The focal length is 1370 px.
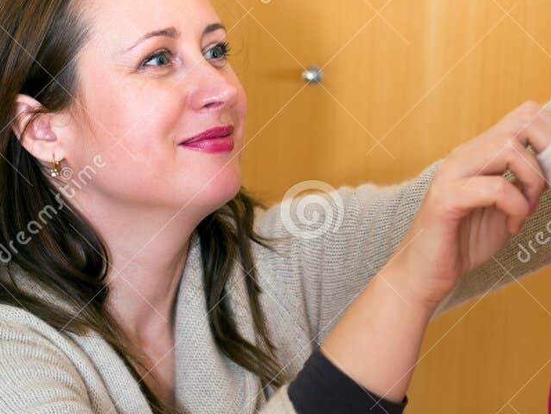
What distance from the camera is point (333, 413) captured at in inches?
41.9

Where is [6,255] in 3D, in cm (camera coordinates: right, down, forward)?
(-24, 4, 129)

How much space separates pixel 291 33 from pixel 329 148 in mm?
143

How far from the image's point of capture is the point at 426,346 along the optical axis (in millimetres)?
1551

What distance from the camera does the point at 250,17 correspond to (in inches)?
64.8

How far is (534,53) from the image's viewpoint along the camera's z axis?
4.49 ft

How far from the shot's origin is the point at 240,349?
52.4 inches

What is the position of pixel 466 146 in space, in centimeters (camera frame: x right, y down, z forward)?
(15, -5, 107)

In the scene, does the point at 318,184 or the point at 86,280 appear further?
the point at 318,184

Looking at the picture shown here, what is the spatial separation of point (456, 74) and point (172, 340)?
40cm

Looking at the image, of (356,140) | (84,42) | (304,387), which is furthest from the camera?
(356,140)

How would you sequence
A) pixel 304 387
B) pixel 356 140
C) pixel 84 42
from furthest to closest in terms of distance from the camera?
pixel 356 140, pixel 84 42, pixel 304 387

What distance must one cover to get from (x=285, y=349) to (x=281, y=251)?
3.8 inches

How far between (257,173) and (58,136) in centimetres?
43

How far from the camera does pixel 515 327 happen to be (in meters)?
1.48

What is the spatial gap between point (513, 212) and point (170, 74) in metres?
0.42

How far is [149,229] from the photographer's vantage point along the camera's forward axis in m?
1.33

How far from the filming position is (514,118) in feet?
3.46

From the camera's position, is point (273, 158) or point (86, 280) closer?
point (86, 280)

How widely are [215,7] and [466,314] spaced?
0.49 m

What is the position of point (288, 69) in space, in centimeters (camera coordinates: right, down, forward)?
(2, -16, 162)

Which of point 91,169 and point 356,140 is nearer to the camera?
point 91,169

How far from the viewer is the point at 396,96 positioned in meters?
1.51
